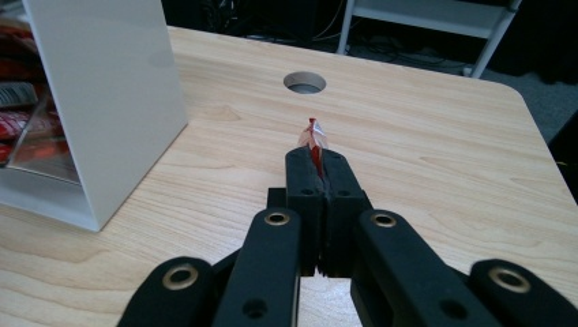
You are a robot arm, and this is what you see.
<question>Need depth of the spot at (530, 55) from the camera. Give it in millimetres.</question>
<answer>Roughly 1765 mm.</answer>
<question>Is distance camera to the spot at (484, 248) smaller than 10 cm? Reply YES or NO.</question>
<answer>NO</answer>
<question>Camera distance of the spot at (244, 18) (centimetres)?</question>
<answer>174.5 cm, roughly.</answer>
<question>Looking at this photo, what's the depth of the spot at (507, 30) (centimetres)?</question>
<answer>The depth is 171.7 cm.</answer>
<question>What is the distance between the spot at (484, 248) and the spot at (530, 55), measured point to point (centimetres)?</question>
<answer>It's about 216.3 cm.</answer>
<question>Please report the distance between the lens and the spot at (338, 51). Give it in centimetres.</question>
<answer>Close to 172.0 cm.</answer>
